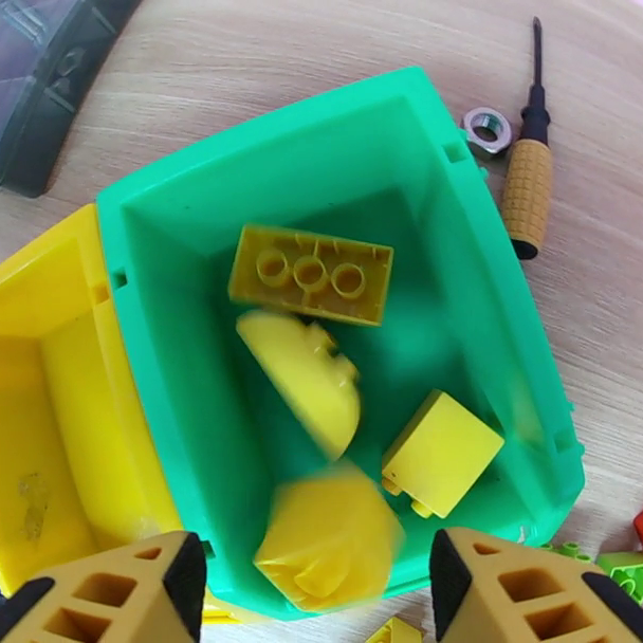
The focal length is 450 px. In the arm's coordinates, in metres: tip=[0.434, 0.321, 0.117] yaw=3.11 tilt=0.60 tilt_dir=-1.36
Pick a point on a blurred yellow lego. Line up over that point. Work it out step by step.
Blurred yellow lego: at (330, 539)
Where the gripper would land: (340, 499)
Gap right in the picture ≈ -0.003 m
Gap up in the picture ≈ -0.011 m
Picture right, in the arm's axes = (cos(yaw), sin(yaw)) = (cos(3.11), sin(3.11)) = (-1.000, 0.032)
Picture up, in the arm's axes = (-sin(yaw), cos(yaw)) = (-0.032, -1.000)
Move = gap right · picture right + gap up · picture up = -0.003 · (-1.000, 0.032) + (-0.011) · (-0.032, -1.000) = (0.003, 0.011) m
New position = tip + move = (0.434, 0.321) + (0.003, 0.011) = (0.437, 0.332) m
Length of the move = √(0.003² + 0.011²) = 0.011 m
Lined up before moving (within 0.02 m)? 0.011 < 0.02, so yes
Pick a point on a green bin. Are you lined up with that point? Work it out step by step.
Green bin: at (180, 349)
Where the gripper would land: (340, 499)
Gap right in the picture ≈ -0.055 m
Gap up in the picture ≈ 0.049 m
Picture right, in the arm's axes = (cos(yaw), sin(yaw)) = (cos(3.11), sin(3.11)) = (-1.000, 0.032)
Picture up, in the arm's axes = (-sin(yaw), cos(yaw)) = (-0.032, -1.000)
Move = gap right · picture right + gap up · picture up = -0.055 · (-1.000, 0.032) + 0.049 · (-0.032, -1.000) = (0.053, -0.051) m
New position = tip + move = (0.434, 0.321) + (0.053, -0.051) = (0.487, 0.270) m
Length of the move = √(0.053² + (-0.051)²) = 0.074 m
Lined up (within 0.02 m)? 0.074 ≥ 0.02, so no
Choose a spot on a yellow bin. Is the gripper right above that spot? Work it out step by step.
Yellow bin: at (12, 424)
Where the gripper would land: (340, 499)
Gap right in the picture ≈ -0.169 m
Gap up in the picture ≈ 0.012 m
Picture right, in the arm's axes = (cos(yaw), sin(yaw)) = (cos(3.11), sin(3.11)) = (-1.000, 0.032)
Picture up, in the arm's axes = (-sin(yaw), cos(yaw)) = (-0.032, -1.000)
Move = gap right · picture right + gap up · picture up = -0.169 · (-1.000, 0.032) + 0.012 · (-0.032, -1.000) = (0.169, -0.017) m
New position = tip + move = (0.434, 0.321) + (0.169, -0.017) = (0.603, 0.304) m
Length of the move = √(0.169² + (-0.017)²) = 0.170 m
Lined up (within 0.02 m)? 0.170 ≥ 0.02, so no
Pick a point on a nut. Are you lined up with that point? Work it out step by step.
Nut: at (485, 127)
Where the gripper would land: (340, 499)
Gap right in the picture ≈ 0.070 m
Gap up in the picture ≈ 0.157 m
Picture right, in the arm's axes = (cos(yaw), sin(yaw)) = (cos(3.11), sin(3.11)) = (-1.000, 0.032)
Picture up, in the arm's axes = (-sin(yaw), cos(yaw)) = (-0.032, -1.000)
Move = gap right · picture right + gap up · picture up = 0.070 · (-1.000, 0.032) + 0.157 · (-0.032, -1.000) = (-0.075, -0.155) m
New position = tip + move = (0.434, 0.321) + (-0.075, -0.155) = (0.359, 0.166) m
Length of the move = √((-0.075)² + (-0.155)²) = 0.172 m
Lined up (within 0.02 m)? 0.172 ≥ 0.02, so no
